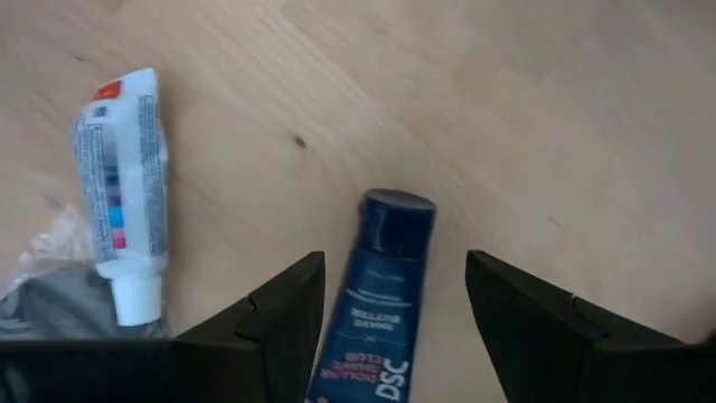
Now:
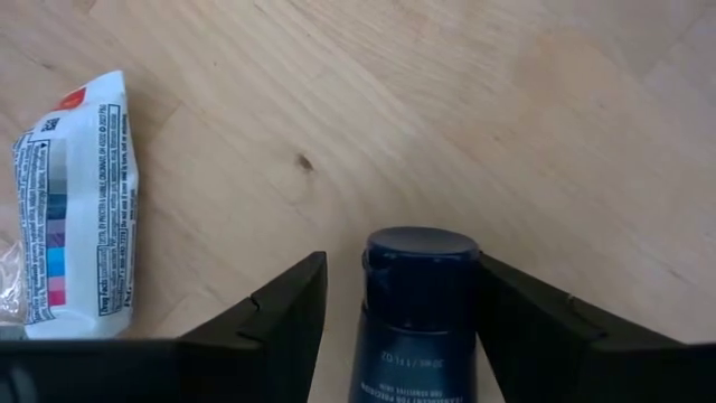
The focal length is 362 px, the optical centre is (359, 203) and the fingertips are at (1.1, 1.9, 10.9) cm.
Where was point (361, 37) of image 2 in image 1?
[341, 47]
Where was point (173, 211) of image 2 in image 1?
[196, 178]
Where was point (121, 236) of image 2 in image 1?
[159, 198]
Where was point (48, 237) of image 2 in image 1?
[108, 199]
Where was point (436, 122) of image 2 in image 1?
[397, 114]
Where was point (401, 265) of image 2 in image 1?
[387, 214]
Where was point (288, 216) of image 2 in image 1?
[287, 182]
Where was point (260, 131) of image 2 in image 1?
[264, 117]
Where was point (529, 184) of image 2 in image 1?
[460, 159]
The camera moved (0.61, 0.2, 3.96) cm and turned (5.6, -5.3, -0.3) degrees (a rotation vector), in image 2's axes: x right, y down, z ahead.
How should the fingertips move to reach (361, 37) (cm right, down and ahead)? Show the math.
In image 1: (341, 47)
Lens distortion: small
Without the rotation = (341, 47) rotated by (-5.6, 5.3, 0.3) degrees = (375, 87)
Parallax in y = 87 - 37 = 50 px
Pixels from centre = 87 - 203 = -116 px
Depth = (focal length · move down - pixels from centre · move ahead) / parallax = (362 · 0.2 - (-116) · 3.96) / 50 = (72.4 - (-459.36)) / 50 = 531.76 / 50 = 10.6 cm
Right of the camera = (x - centre x) · depth / focal length = (361 - 359) · 10.6 / 362 = 0.1 cm
Down from the camera = (y - centre y) · depth / focal length = (37 - 203) · 10.6 / 362 = -4.9 cm
Offset = (right, down, depth) - fingertips = (0.1, -4.9, 10.6) - (1.1, 1.9, 10.9) = (-1.0, -6.8, -0.3) cm
Between the fingers? no
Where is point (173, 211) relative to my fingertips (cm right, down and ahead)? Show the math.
In image 1: (196, 178)
Lens distortion: small
Without the rotation = (196, 178) rotated by (-5.6, 5.3, 0.3) degrees = (235, 213)
Parallax in x = 235 - 173 = 62 px
Pixels from centre = 235 - 359 = -124 px
Depth = (focal length · move right - pixels from centre · move ahead) / parallax = (362 · 0.61 - (-124) · 3.96) / 62 = (220.82 - (-491.04)) / 62 = 711.86 / 62 = 11.5 cm
Right of the camera = (x - centre x) · depth / focal length = (173 - 359) · 11.5 / 362 = -5.9 cm
Down from the camera = (y - centre y) · depth / focal length = (211 - 203) · 11.5 / 362 = 0.3 cm
Offset = (right, down, depth) - fingertips = (-5.9, 0.3, 11.5) - (1.1, 1.9, 10.9) = (-7.0, -1.6, 0.6) cm
Between the fingers? no
